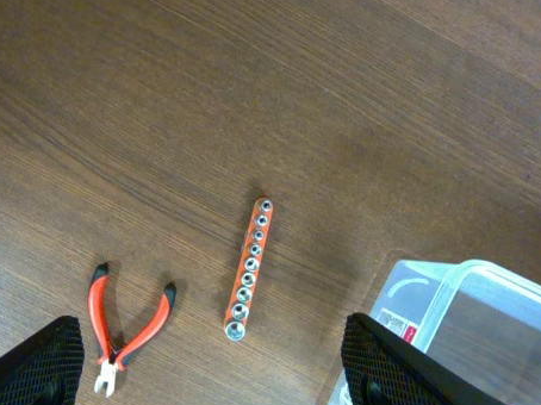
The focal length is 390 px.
Should a rope on the container at (498, 329) be pulled rightwards to centre it in the frame? no
To come at the pliers at (114, 357) from its side facing the gripper, should you approach it from its left or right, in the camera's view? right
